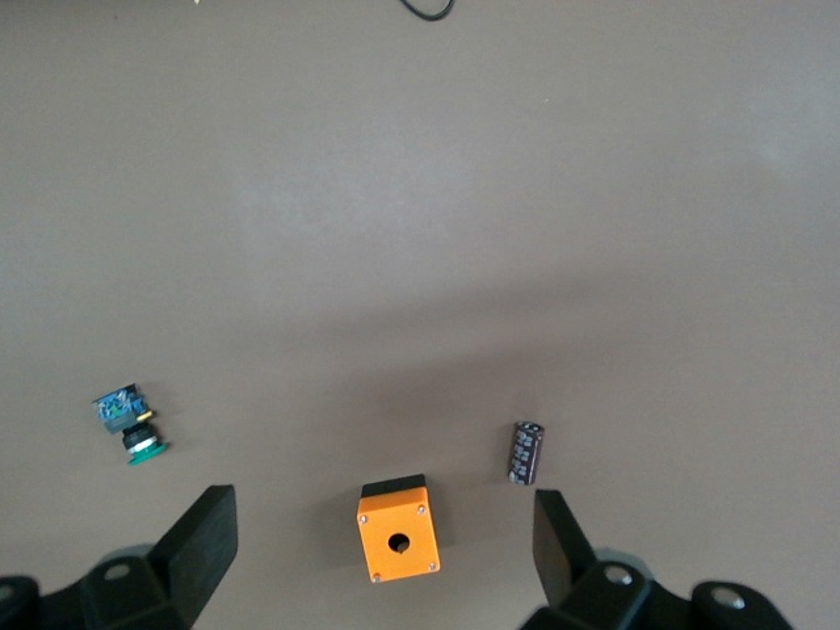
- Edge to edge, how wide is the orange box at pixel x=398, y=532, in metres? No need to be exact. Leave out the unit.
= 0.08
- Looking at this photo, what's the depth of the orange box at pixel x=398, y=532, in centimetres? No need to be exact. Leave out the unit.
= 51
